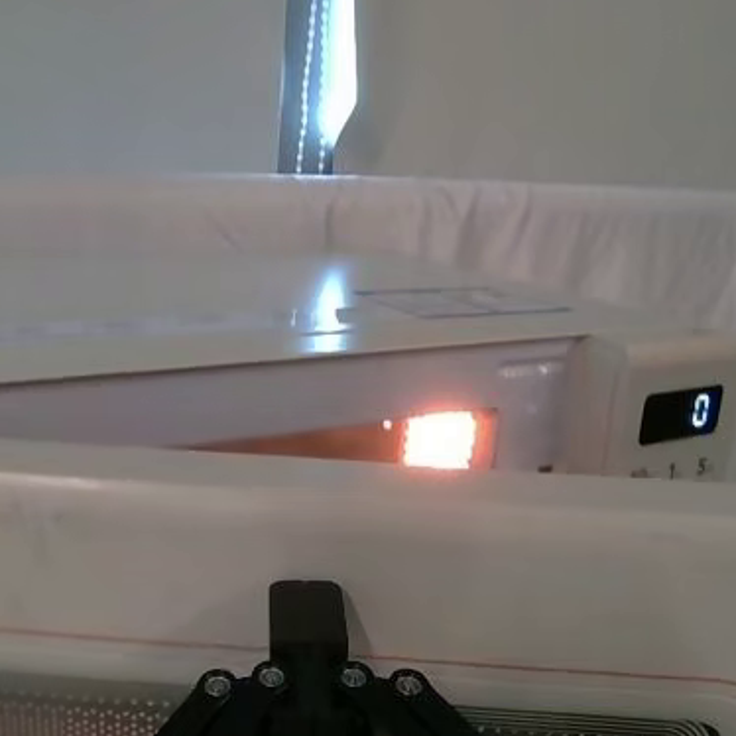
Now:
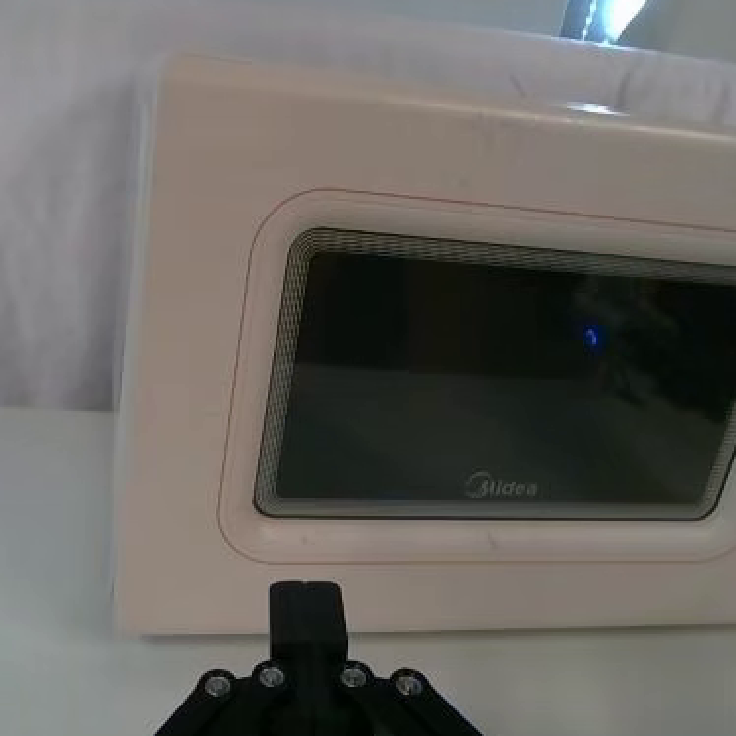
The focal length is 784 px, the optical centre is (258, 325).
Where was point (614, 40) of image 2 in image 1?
[330, 150]
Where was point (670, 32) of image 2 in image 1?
[381, 135]
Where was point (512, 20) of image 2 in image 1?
[228, 137]
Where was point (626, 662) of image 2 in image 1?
out of view
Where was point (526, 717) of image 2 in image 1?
out of view
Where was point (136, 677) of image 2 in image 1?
out of view
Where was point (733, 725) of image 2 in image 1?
out of view
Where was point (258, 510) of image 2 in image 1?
out of view
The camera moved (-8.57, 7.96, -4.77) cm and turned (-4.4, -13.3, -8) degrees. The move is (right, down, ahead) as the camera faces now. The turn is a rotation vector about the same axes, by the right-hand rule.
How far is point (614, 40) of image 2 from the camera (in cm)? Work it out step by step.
In image 1: (330, 150)
Lens distortion: small
With the camera's turn undone = (330, 150) rotated by (4.4, 13.3, 8) degrees = (555, 100)
Disparity in y = 100 - 40 = 60 px
Pixels from centre = 100 - 325 = -225 px
Depth = (focal length × move down - pixels from centre × move ahead) / disparity = (784 × 7.96 - (-225) × (-4.77)) / 60 = (6240.64 - 1073.25) / 60 = 5167.39 / 60 = 86.1 cm
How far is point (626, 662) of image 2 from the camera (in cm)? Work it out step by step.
In image 1: out of view, so can't triangulate
Estimated depth ≈ 36.8 cm
